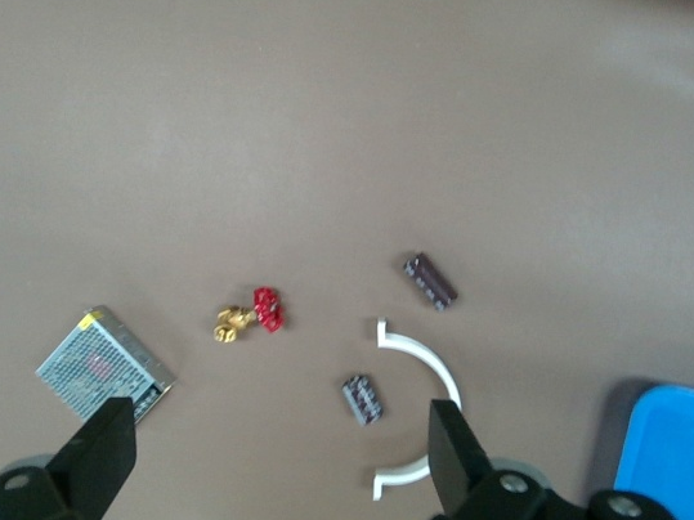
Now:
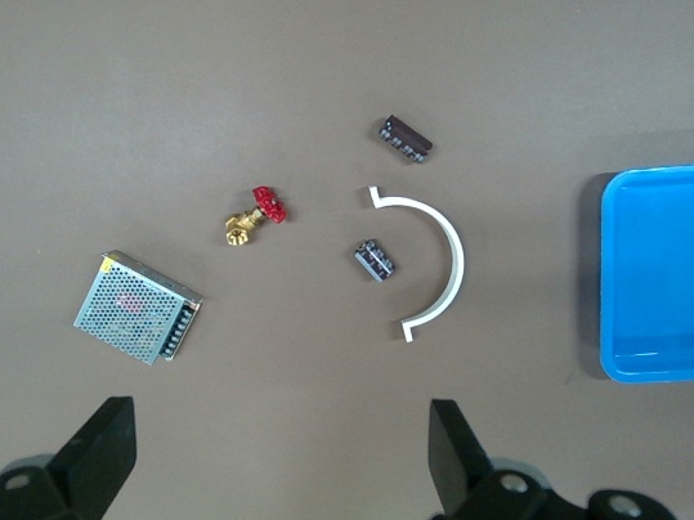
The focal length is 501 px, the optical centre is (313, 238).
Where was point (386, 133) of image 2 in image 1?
[411, 270]
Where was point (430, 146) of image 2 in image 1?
[455, 296]
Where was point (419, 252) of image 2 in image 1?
[413, 403]
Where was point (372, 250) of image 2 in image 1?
[363, 388]
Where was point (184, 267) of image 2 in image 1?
[166, 343]
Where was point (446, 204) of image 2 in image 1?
[456, 360]
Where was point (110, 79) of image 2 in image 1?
[147, 135]
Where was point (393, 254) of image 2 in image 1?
[385, 397]
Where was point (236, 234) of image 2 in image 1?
[225, 330]
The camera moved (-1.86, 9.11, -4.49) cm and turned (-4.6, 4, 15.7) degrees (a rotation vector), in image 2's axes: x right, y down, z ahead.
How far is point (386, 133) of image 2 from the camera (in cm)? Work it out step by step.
Same point in image 1: (411, 270)
Lens distortion: small
Without the rotation = (411, 270) rotated by (4.6, -4, -15.7) degrees = (375, 207)
Disparity in y = 207 − 133 = 74 px
Pixels from centre = 207 − 238 = -31 px
Depth = (focal length × move down − pixels from centre × move ahead) / disparity = (501 × 9.11 − (-31) × (-4.49)) / 74 = (4564.11 − 139.19) / 74 = 4424.92 / 74 = 59.8 cm
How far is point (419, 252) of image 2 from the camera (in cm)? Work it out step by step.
Same point in image 1: (413, 403)
Lens distortion: small
Without the rotation = (413, 403) rotated by (4.6, -4, -15.7) degrees = (410, 331)
Disparity in y = 331 − 252 = 79 px
Pixels from centre = 331 − 238 = 93 px
Depth = (focal length × move down − pixels from centre × move ahead) / disparity = (501 × 9.11 − 93 × (-4.49)) / 79 = (4564.11 − (-417.57)) / 79 = 4981.68 / 79 = 63.1 cm
